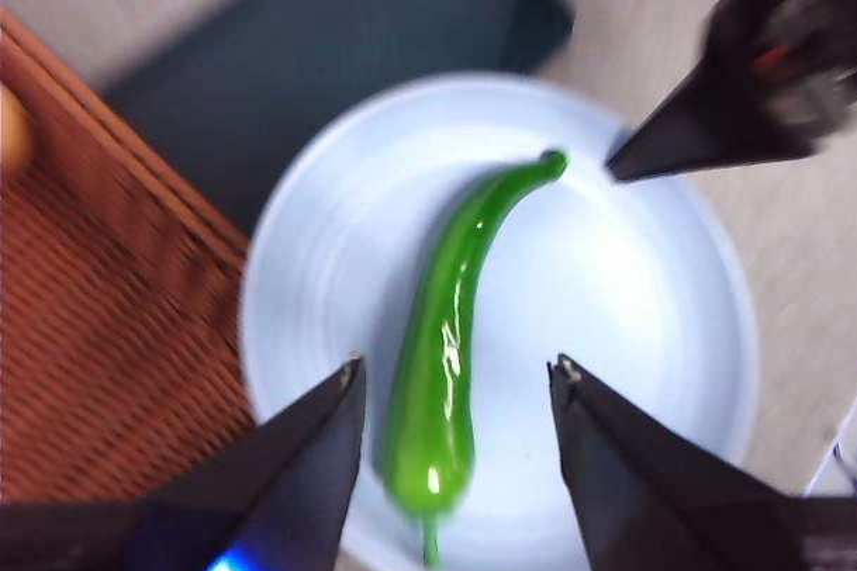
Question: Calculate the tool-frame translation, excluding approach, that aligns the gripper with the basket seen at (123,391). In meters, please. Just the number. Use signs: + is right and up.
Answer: -0.158, -0.096

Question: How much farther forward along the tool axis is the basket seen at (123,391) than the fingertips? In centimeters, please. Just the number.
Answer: 14.3

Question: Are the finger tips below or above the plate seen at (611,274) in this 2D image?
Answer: below

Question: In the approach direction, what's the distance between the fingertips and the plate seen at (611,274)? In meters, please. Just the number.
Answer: 0.210

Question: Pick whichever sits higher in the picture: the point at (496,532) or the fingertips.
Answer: the fingertips

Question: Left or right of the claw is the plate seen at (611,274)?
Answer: right

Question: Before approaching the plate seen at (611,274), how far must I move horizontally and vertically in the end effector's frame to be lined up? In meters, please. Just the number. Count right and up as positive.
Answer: 0.083, -0.065

